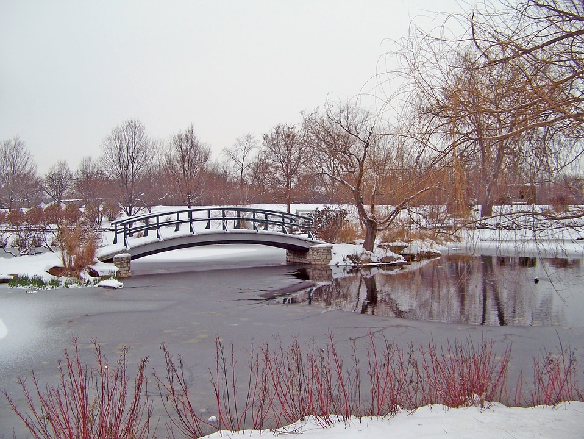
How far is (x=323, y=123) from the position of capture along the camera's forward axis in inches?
861

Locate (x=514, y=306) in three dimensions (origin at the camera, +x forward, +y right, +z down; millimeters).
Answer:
(11945, 5762, 2269)

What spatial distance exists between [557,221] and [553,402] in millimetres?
2053

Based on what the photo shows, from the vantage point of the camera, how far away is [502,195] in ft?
16.4

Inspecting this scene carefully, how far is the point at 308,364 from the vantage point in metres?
6.29

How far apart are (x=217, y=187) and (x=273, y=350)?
3605 centimetres

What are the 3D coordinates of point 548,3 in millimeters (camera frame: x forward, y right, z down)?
(3910, 2181, -1834)

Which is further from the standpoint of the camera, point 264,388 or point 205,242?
point 205,242

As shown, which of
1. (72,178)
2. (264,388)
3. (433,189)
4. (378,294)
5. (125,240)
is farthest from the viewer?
(72,178)

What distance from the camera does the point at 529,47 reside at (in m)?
4.05

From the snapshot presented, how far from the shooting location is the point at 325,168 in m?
23.4

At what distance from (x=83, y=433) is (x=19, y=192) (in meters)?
33.5

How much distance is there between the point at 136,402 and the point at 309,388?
1999mm

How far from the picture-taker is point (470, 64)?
4277 mm

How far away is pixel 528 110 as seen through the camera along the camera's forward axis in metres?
3.95

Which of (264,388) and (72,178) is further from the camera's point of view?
(72,178)

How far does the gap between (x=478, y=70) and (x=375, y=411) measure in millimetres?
3733

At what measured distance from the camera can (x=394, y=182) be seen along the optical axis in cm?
553

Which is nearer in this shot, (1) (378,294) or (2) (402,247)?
(1) (378,294)

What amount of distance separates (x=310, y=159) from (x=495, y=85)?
19.4m

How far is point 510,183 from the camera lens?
483 cm

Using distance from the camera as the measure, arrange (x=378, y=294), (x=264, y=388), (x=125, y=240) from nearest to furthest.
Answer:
(x=264, y=388)
(x=378, y=294)
(x=125, y=240)

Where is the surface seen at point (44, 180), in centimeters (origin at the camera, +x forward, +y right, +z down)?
(4641, -2497, -396)
